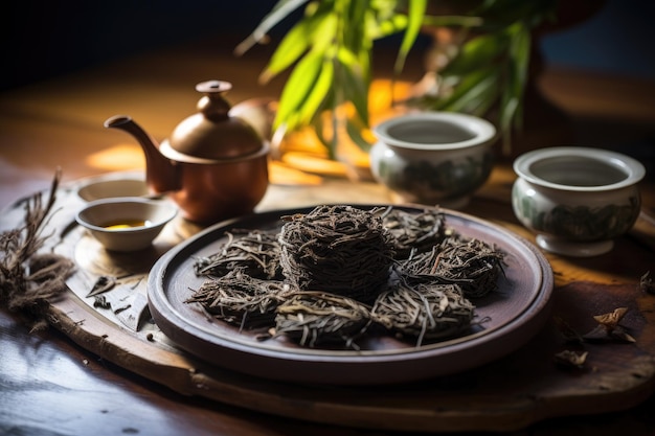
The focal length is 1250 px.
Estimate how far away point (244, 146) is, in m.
0.98
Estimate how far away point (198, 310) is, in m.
0.81
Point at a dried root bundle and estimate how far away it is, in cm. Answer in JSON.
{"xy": [337, 252], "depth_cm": 79.9}
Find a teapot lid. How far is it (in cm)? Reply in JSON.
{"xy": [212, 130], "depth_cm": 97.4}
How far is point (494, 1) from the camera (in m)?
1.11
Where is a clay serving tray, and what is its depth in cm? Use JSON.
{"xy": [374, 353], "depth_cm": 74.3}
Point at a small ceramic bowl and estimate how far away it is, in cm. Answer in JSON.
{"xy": [577, 198], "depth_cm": 91.4}
